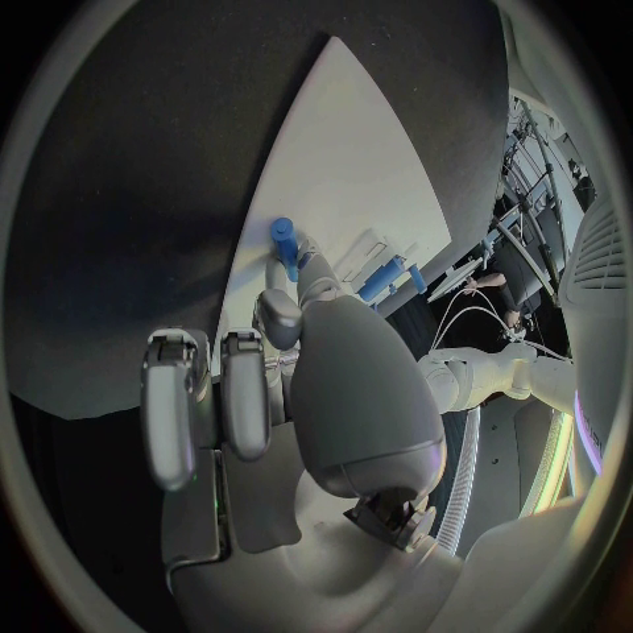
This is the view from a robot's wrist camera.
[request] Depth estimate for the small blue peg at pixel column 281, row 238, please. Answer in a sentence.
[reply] That's 0.101m.
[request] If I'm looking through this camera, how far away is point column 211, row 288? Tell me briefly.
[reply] 0.123m from the camera.
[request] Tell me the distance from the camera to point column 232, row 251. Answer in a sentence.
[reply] I'd say 0.106m.
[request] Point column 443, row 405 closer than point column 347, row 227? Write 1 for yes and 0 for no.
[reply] 0
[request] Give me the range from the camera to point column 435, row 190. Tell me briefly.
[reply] 0.144m.
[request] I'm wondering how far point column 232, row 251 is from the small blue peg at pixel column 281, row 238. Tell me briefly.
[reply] Looks like 0.034m.
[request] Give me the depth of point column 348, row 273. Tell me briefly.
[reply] 0.187m, roughly.
